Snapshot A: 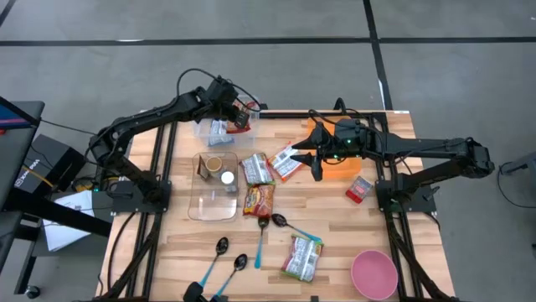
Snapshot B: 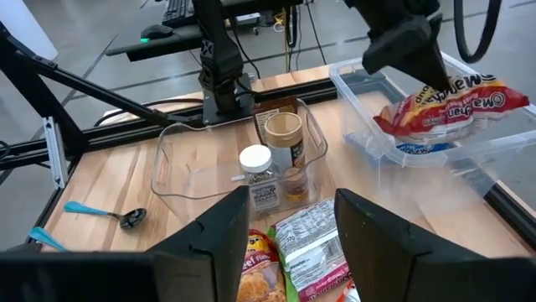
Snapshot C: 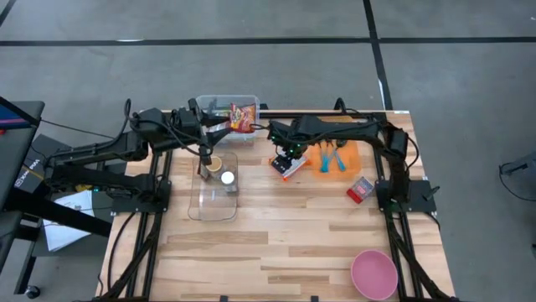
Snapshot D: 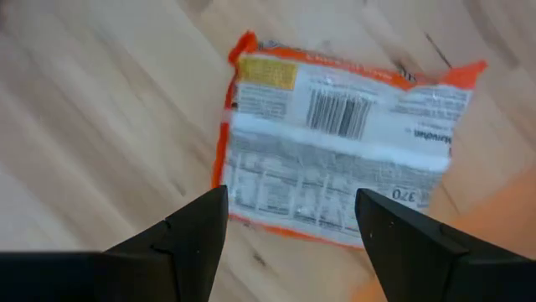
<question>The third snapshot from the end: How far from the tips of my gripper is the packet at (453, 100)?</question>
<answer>279 mm</answer>
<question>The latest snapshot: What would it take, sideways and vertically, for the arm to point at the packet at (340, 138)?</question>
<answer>Right by 27 mm; up by 12 mm</answer>
